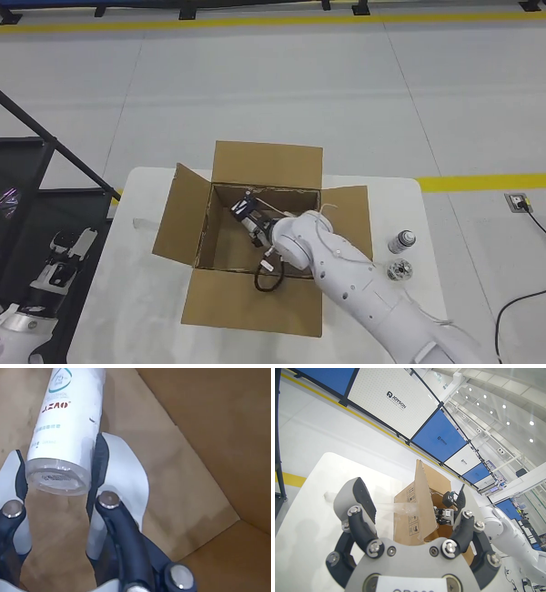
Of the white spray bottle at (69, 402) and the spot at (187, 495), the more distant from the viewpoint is the spot at (187, 495).
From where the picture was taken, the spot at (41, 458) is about 0.099 m away.
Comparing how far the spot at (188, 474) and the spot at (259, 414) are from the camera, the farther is the spot at (188, 474).
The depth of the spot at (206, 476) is 0.235 m.
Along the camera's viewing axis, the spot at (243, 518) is 0.249 m out.
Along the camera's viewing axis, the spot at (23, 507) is 0.081 m out.
